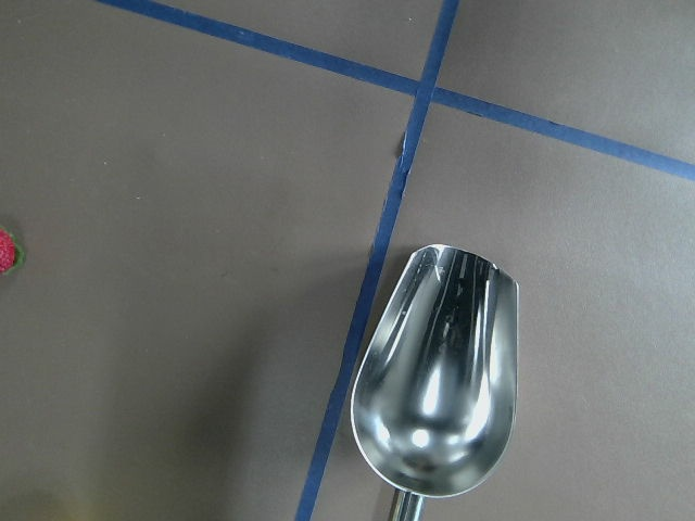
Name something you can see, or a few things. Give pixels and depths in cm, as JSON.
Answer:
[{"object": "steel scoop", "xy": [440, 368], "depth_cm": 30.4}]

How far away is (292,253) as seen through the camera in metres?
0.33

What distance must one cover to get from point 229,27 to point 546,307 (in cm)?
27.5

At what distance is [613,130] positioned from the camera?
13.13 inches

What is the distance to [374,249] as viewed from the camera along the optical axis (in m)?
0.33

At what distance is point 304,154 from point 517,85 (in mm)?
147

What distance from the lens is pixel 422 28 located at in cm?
32.5

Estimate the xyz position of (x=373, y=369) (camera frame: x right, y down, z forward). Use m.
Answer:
(0.015, 0.067, 0.305)

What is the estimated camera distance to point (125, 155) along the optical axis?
1.042 feet

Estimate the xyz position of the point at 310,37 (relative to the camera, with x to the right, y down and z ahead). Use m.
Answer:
(-0.025, -0.142, 0.321)

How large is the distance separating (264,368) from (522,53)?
26.6 cm

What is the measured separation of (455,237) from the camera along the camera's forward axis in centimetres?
33.1

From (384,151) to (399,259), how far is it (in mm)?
71

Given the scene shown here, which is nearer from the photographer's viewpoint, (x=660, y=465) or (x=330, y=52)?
(x=330, y=52)

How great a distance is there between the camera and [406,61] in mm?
325

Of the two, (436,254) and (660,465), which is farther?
(660,465)

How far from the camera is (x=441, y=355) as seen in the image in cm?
30.5
